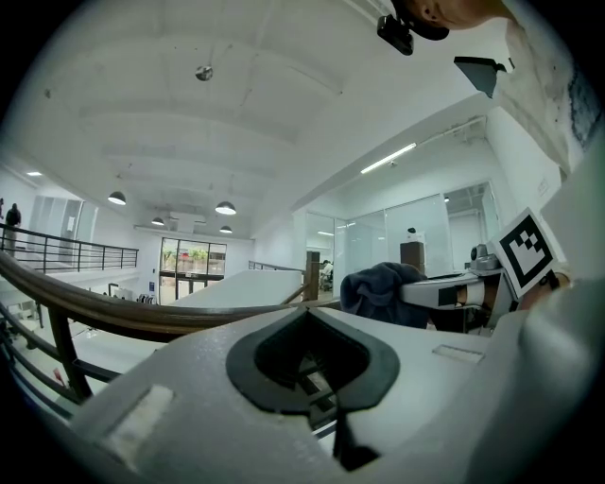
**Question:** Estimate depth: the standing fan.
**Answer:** standing fan not found

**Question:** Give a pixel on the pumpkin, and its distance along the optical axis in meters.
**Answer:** not in view

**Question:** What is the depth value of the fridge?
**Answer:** not in view

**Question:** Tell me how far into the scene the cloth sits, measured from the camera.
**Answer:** 0.17 m

